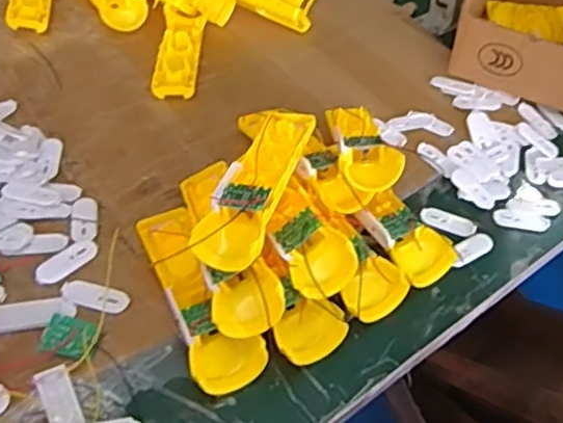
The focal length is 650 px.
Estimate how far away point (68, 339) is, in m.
0.455
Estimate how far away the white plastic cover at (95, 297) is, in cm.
49.3
